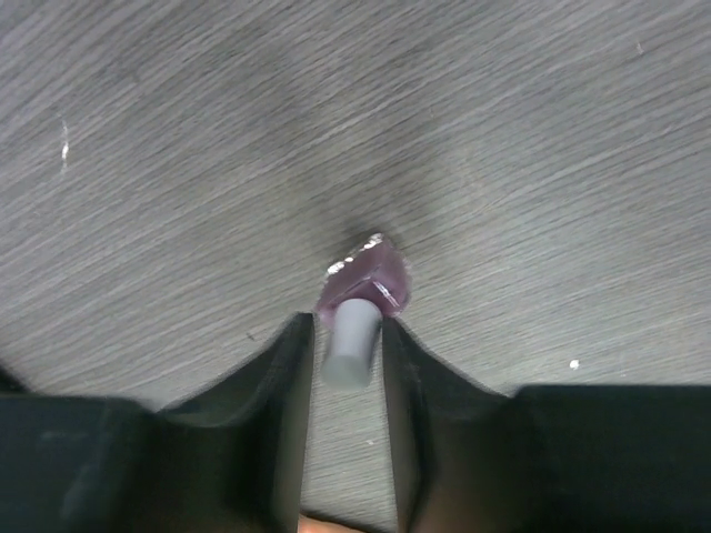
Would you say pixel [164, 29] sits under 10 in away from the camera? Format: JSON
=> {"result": true}
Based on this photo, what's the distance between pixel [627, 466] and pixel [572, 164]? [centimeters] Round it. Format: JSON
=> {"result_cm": 15}
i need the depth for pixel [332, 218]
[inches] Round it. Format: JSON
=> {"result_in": 7}
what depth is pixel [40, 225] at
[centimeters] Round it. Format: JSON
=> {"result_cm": 19}
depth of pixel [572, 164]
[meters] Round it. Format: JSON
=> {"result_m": 0.16}
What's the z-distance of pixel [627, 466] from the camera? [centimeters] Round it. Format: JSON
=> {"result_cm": 3}
